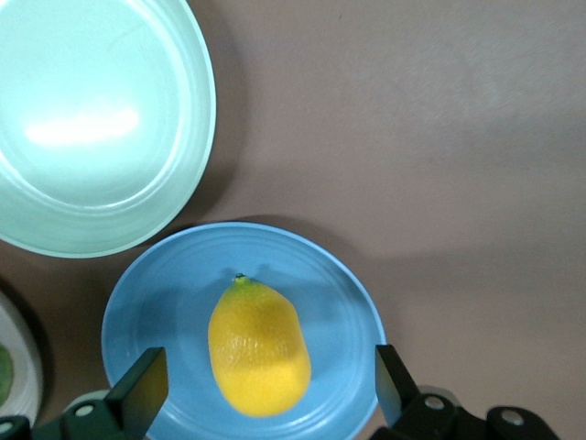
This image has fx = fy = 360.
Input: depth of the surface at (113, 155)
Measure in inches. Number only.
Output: 9.1
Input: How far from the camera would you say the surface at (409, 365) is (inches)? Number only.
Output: 10.3
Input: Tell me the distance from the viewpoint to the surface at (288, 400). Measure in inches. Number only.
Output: 8.1
